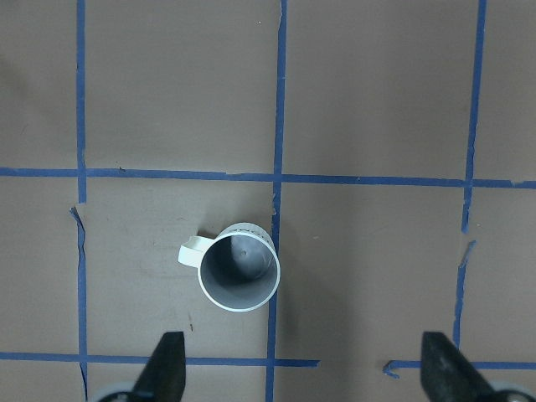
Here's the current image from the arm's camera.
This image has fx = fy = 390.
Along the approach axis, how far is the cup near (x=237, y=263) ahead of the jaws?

Still 0.325 m.

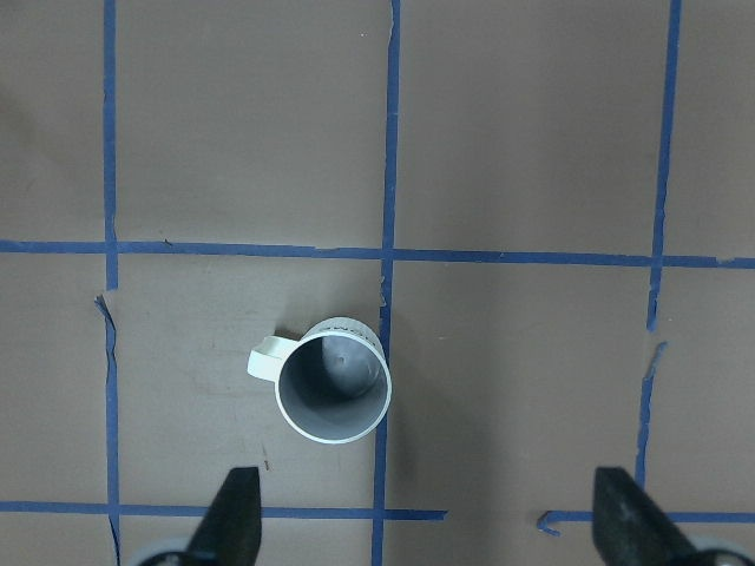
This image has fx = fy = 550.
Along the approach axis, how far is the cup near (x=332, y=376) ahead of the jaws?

Still 0.325 m.

